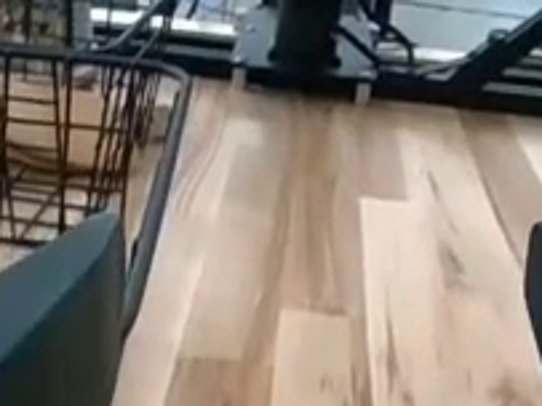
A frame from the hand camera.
**Point 308,14 — depth (mm)? Reply in plain English.**
I'd estimate 695 mm.

**Work out how far point 145,188 is from the camera's viewpoint. (Unit: mm) Reply in plain English.**
I'd say 514 mm.

**How much further from the lens than point 65,324 is point 401,62 (mm)? Reply in plain English.**
The gap is 645 mm.

**Which is the far one, point 271,241 or point 300,383? Reply in plain English.**
Point 271,241 is further.

**From this vantage point, how far off is point 252,215 (mm)? Reply in plain English.**
500 mm from the camera.

**Between point 300,383 and point 271,241, what's the distance (mm)? Reply in plain English.**
Around 117 mm, point to point.

**Point 308,14 to point 65,324, how far (mm)? Reply in plain English.**
Somewhere around 637 mm.

